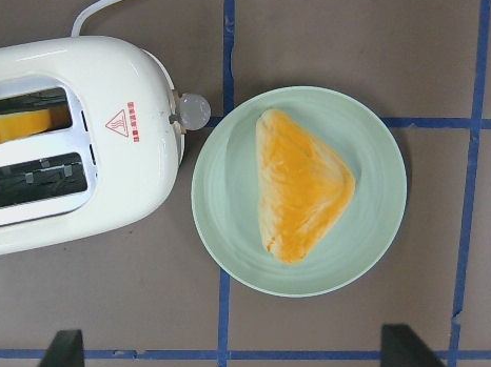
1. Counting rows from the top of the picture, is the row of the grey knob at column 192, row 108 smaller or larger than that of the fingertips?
The row number is smaller for the grey knob at column 192, row 108.
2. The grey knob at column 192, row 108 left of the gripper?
Yes
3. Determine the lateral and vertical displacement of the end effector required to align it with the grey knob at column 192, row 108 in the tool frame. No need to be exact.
It's 1 cm left and 7 cm up.
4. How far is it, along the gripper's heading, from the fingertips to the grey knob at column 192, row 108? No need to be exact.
That'd be 17 cm.
